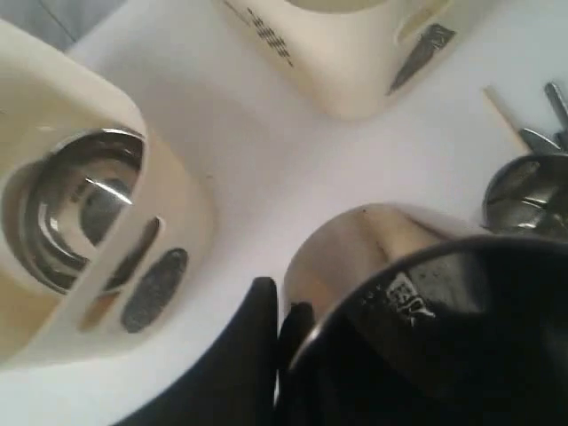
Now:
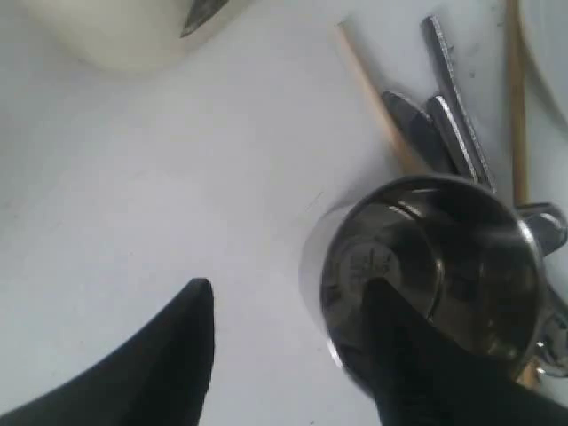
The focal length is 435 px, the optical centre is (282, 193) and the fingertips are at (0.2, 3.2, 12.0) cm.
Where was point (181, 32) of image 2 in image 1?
[385, 92]
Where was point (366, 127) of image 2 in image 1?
[506, 149]
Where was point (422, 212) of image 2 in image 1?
[546, 200]
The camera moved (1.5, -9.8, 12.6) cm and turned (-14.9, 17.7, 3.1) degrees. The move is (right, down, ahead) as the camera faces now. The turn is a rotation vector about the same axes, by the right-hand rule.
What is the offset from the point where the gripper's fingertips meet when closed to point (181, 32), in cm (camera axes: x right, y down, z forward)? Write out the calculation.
Match in image 1: (385, 92)
Lens distortion: small
Corrected for the turn = (385, 92) rotated by (14.9, -17.7, -3.1) degrees = (242, -37)
Disparity in y = -37 - 32 = -69 px
Pixels from centre = -37 - 193 = -230 px
Depth = (focal length × move down - pixels from centre × move ahead) / disparity = (435 × (-9.8) - (-230) × 12.6) / (-69) = (-4263 - (-2898)) / (-69) = -1365 / (-69) = 19.8 cm
Right of the camera = (x - centre x) × depth / focal length = (181 - 282) × 19.8 / 435 = -4.6 cm
Down from the camera = (y - centre y) × depth / focal length = (32 - 193) × 19.8 / 435 = -7.3 cm
Offset = (right, down, depth) - fingertips = (-4.6, -7.3, 19.8) - (0.2, 3.2, 12.0) = (-4.8, -10.5, 7.8) cm
Is that point where the fingertips would close? no
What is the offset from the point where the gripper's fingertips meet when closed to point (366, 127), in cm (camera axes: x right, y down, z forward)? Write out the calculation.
Match in image 1: (506, 149)
Lens distortion: small
Corrected for the turn = (506, 149) rotated by (14.9, -17.7, -3.1) degrees = (358, 31)
Disparity in y = 31 - 127 = -96 px
Pixels from centre = 31 - 193 = -162 px
Depth = (focal length × move down - pixels from centre × move ahead) / disparity = (435 × (-9.8) - (-162) × 12.6) / (-96) = (-4263 - (-2041.2)) / (-96) = -2221.8 / (-96) = 23.1 cm
Right of the camera = (x - centre x) × depth / focal length = (366 - 282) × 23.1 / 435 = 4.5 cm
Down from the camera = (y - centre y) × depth / focal length = (127 - 193) × 23.1 / 435 = -3.5 cm
Offset = (right, down, depth) - fingertips = (4.5, -3.5, 23.1) - (0.2, 3.2, 12.0) = (4.3, -6.7, 11.1) cm
Is that point where the fingertips would close? no
